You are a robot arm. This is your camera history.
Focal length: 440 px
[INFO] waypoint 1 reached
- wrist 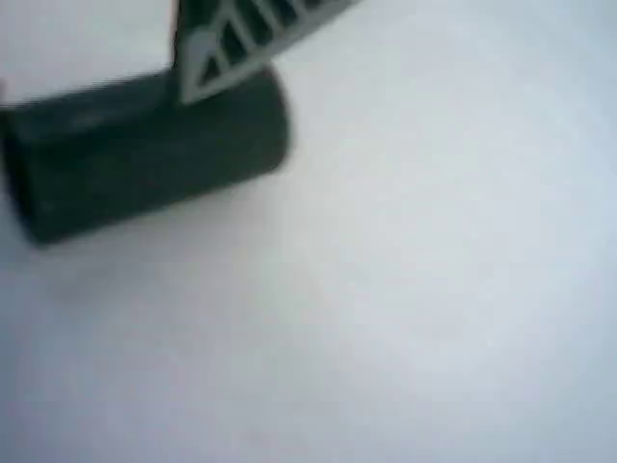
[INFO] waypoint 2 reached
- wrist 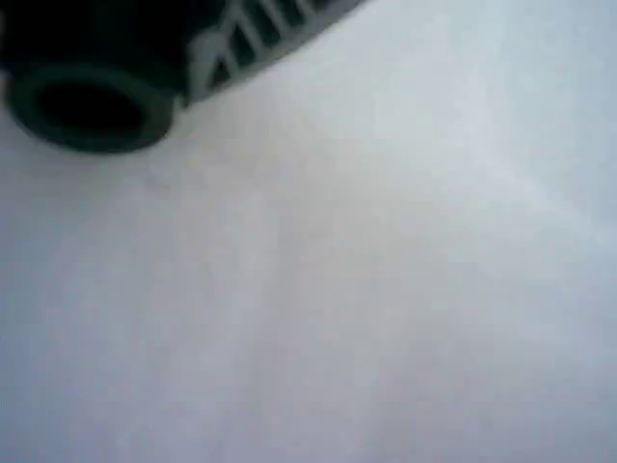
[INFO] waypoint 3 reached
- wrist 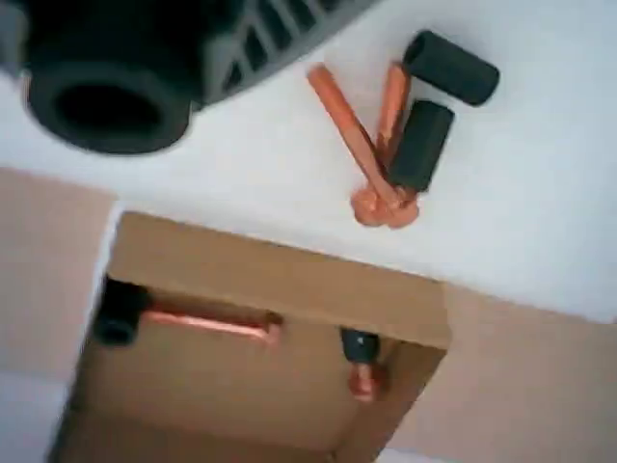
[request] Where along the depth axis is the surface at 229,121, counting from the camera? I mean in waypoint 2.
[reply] 13.7 centimeters.
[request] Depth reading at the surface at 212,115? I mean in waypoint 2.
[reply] 13.6 centimeters.
